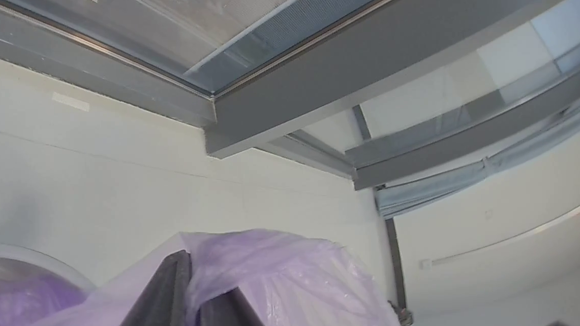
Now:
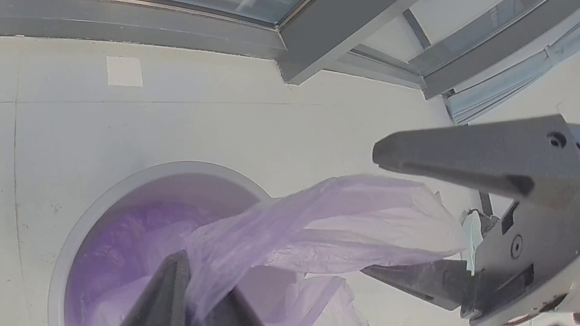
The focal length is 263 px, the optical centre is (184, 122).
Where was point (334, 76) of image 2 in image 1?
[262, 156]
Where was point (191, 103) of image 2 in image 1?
[95, 156]
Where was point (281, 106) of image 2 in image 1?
[196, 178]
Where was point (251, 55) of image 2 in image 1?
[178, 118]
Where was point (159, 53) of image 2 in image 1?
[78, 94]
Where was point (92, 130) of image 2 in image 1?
out of view
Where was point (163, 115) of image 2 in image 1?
[59, 163]
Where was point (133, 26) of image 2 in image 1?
[55, 60]
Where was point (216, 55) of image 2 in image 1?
[139, 111]
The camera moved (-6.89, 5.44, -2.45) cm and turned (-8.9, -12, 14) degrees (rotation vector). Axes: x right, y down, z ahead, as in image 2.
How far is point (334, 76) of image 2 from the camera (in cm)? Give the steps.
Match in image 1: (262, 156)
Lens distortion: too large to triangulate
Estimated depth: about 83.7 cm
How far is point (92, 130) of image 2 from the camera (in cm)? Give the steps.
Match in image 1: out of view, so can't triangulate
Estimated depth: about 43.3 cm
